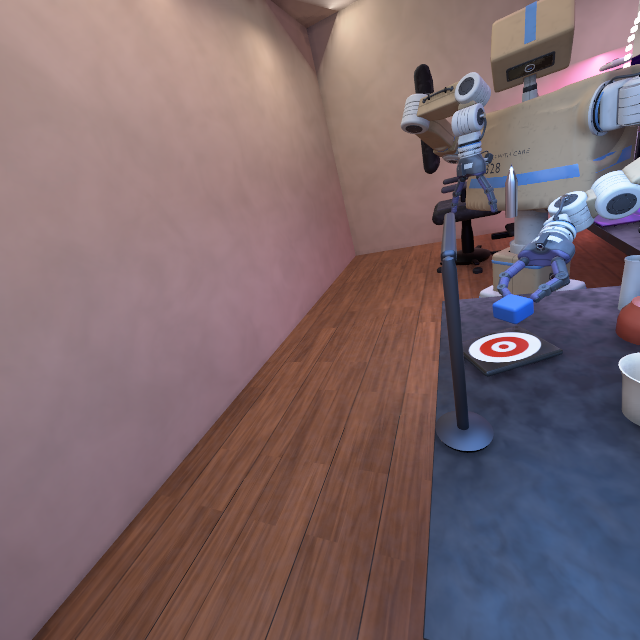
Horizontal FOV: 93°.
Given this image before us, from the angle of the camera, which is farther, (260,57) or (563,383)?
(260,57)

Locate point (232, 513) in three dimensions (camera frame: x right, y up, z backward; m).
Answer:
(-0.394, -0.871, -1.359)

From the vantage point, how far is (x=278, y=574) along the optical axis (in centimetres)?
109.4

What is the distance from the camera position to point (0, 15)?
1.150 m

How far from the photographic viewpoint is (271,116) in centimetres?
285.4

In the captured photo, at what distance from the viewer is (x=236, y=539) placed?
1249mm

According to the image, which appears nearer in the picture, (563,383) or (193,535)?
(563,383)

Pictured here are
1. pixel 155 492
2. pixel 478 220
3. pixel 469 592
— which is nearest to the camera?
pixel 469 592

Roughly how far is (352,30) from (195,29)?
243.4 cm

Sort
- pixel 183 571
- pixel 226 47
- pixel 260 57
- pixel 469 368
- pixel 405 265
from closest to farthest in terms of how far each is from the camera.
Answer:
1. pixel 469 368
2. pixel 183 571
3. pixel 226 47
4. pixel 260 57
5. pixel 405 265

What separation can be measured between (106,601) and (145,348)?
103.0 cm

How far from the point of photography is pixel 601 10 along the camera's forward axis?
9.396 feet

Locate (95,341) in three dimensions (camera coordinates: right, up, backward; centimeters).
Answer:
(-102.0, -9.8, -137.2)

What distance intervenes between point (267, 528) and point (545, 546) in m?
1.168

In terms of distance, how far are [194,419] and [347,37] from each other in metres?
4.503

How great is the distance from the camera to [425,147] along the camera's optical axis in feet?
8.849

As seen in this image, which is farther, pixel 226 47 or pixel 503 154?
pixel 226 47

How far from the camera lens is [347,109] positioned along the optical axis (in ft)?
13.018

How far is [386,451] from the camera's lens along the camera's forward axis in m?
1.438

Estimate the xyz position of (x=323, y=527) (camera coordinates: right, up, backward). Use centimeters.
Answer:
(1.4, -82.5, -120.0)

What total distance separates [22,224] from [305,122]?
3.194 m

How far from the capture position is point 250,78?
101.92 inches

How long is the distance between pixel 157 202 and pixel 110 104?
0.473 m
